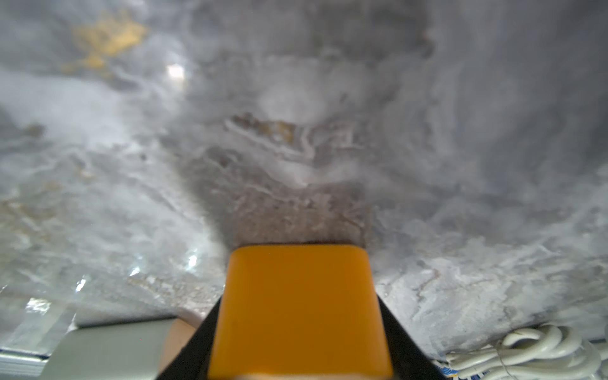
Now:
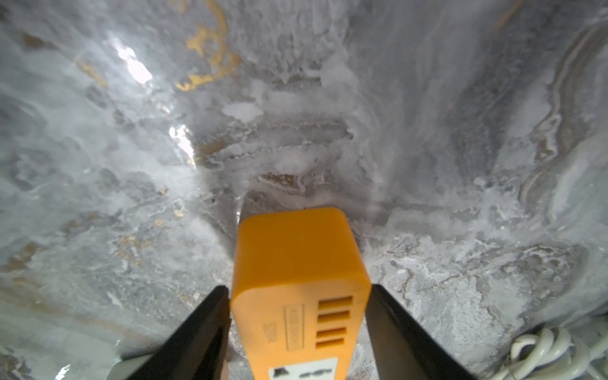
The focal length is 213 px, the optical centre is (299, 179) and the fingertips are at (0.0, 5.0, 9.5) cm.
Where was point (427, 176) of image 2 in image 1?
[530, 152]
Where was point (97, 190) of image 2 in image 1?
out of view
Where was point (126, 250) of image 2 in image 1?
[15, 221]
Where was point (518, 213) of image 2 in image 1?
out of view
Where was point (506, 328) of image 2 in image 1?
[511, 323]
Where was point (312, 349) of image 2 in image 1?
out of view
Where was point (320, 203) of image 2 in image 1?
[337, 180]
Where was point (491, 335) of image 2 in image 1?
[493, 326]
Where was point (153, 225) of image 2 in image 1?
[45, 188]
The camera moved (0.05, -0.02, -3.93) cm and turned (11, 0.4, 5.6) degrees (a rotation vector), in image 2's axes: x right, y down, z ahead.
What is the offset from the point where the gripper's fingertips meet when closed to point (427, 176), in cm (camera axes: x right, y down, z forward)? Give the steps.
Same point in image 1: (530, 152)
Lens distortion: small
Corrected for the turn = (530, 152) rotated by (-11, -0.4, -5.6) degrees = (522, 171)
Shift in x = 522 - 427 = 95 px
Pixels from centre = 522 - 299 = 223 px
Depth = (focal length × move right - pixels from centre × move ahead) / shift = (213 × 0.05 - 223 × (-3.93)) / 95 = (10.65 - (-876.39)) / 95 = 887.04 / 95 = 9.3 cm
Right of the camera = (x - centre x) × depth / focal length = (427 - 299) × 9.3 / 213 = 5.6 cm
Down from the camera = (y - centre y) × depth / focal length = (176 - 179) × 9.3 / 213 = -0.1 cm
Offset = (right, down, depth) - fingertips = (5.6, -0.1, 9.3) - (0.0, 5.0, 9.5) = (5.6, -5.1, -0.2) cm
If I closed now, would that point be between the fingertips? no
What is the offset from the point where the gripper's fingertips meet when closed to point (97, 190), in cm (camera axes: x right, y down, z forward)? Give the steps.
Same point in image 1: out of view, so can't triangulate
Estimated depth ≈ 7.6 cm
Right of the camera = (x - centre x) × depth / focal length = (97 - 299) × 7.6 / 213 = -7.2 cm
Down from the camera = (y - centre y) × depth / focal length = (190 - 179) × 7.6 / 213 = 0.4 cm
Offset = (right, down, depth) - fingertips = (-7.2, 0.4, 7.6) - (0.0, 5.0, 9.5) = (-7.2, -4.6, -1.9) cm
If I closed now, would that point be between the fingertips? no
